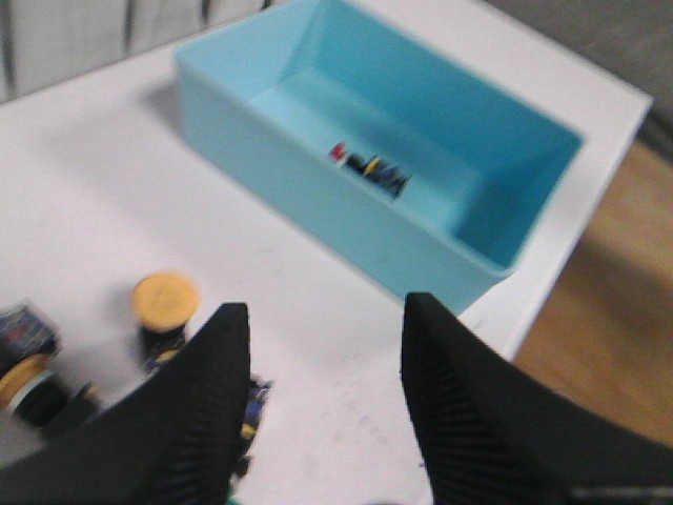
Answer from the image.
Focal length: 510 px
Q1. Range to the spot at [238, 167]? Measure in centimetres. Leave out the unit.
A1. 47.8

Q2. Which sits closer to the camera, the spot at [120, 165] or the spot at [449, 431], in this frame?
A2. spot at [449, 431]

Q3. Is the spot at [361, 435] more remote from the camera than the spot at [167, 34]?
A3. No.

Q4. What is the Euclidean distance between the spot at [238, 167] and the spot at [361, 435]? Measure in centimetres. Leave out the unit.
A4. 25.5

Q5. Need depth of the spot at [583, 192] from the camera. Measure in centimetres. Leave out the unit.
A5. 64.1

Q6. Depth of the spot at [382, 314] from the viewer? Measure in centimetres. Leave out the unit.
A6. 44.0

Q7. How far off is the spot at [167, 34] from the spot at [120, 165]? Measure in centimetres. Leave out the unit.
A7. 19.3

